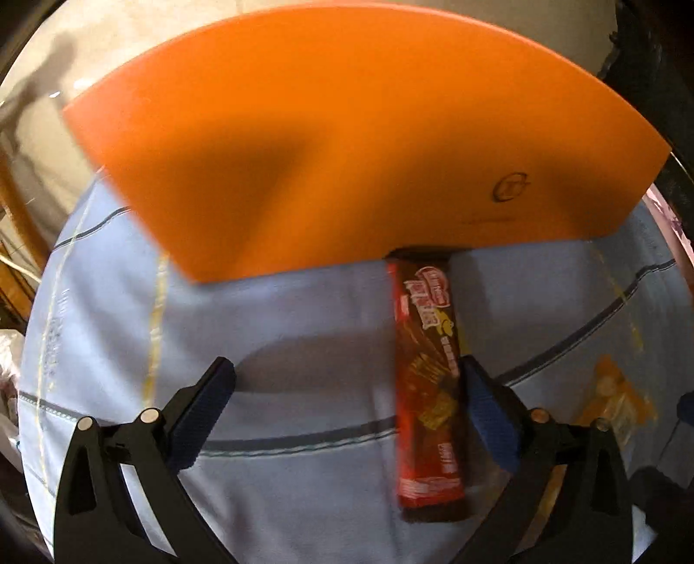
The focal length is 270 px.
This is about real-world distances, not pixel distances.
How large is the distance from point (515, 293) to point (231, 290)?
0.15m

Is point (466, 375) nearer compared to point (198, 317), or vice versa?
point (466, 375)

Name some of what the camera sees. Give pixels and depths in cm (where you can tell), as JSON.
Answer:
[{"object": "orange packet", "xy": [616, 399]}, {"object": "long red-brown snack pack", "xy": [430, 382], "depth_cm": 9.6}, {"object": "orange box", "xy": [347, 143]}, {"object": "light blue cloth", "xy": [282, 313], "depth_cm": 12.3}]

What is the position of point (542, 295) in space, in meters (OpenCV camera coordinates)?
(0.115, 0.005, 0.122)

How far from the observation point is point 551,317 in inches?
4.54

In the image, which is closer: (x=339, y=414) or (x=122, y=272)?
(x=339, y=414)

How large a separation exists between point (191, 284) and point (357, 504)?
0.449 feet

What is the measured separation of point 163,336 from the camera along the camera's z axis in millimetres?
117

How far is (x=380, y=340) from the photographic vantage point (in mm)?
116

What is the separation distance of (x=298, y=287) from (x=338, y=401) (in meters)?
0.06

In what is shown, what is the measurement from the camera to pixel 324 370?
0.11 metres

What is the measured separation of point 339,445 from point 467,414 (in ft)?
0.18

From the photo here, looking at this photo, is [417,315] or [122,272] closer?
[417,315]

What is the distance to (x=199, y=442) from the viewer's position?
0.07 meters

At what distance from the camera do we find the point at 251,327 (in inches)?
4.71

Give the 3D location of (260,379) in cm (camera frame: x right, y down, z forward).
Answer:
(-3.6, 4.1, 10.8)

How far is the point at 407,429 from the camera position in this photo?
8.9 cm

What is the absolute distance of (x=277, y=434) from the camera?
0.10 metres
